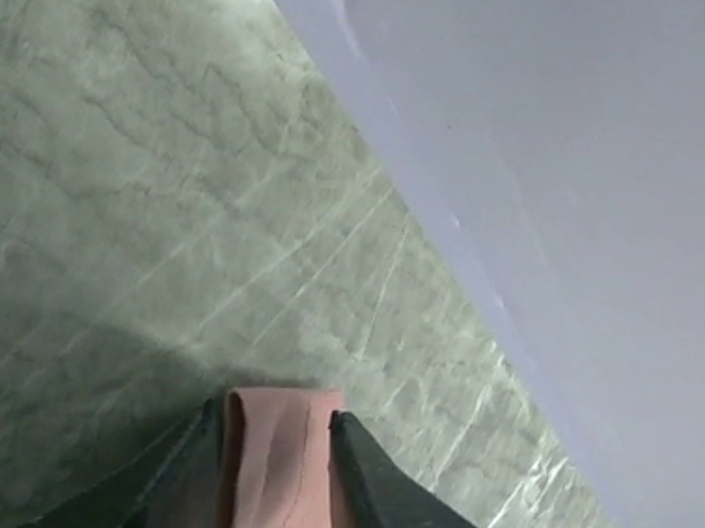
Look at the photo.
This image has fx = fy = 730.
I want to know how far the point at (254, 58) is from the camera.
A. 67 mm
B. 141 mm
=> B. 141 mm
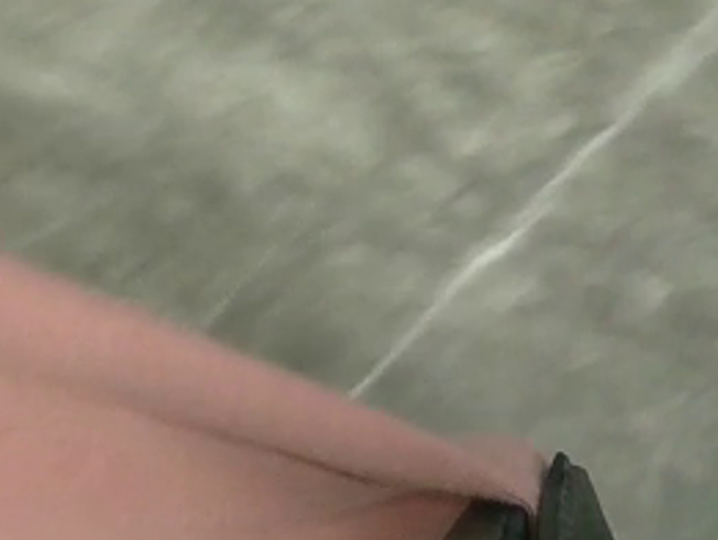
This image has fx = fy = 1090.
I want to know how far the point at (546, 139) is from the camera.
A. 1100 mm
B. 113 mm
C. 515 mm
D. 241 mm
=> D. 241 mm
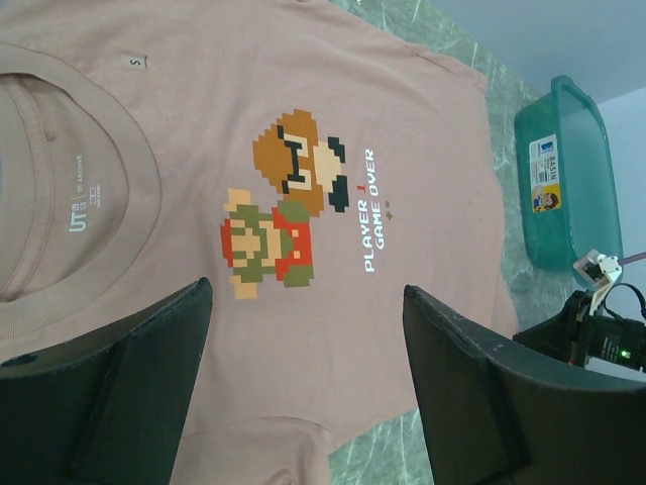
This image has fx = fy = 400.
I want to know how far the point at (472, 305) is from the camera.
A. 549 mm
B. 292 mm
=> A. 549 mm
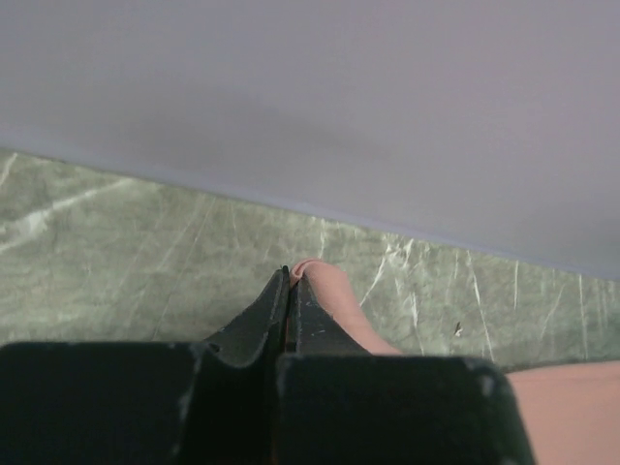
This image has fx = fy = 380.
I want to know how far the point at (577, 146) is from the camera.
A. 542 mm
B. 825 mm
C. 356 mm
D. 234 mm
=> D. 234 mm
